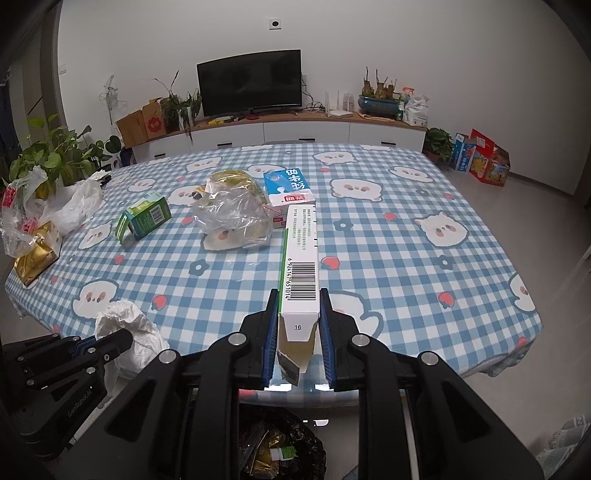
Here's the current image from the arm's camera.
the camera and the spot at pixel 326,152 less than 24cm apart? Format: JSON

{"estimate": false}

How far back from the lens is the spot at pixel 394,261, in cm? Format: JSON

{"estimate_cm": 28.4}

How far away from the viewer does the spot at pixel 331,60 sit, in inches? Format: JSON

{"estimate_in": 47.0}

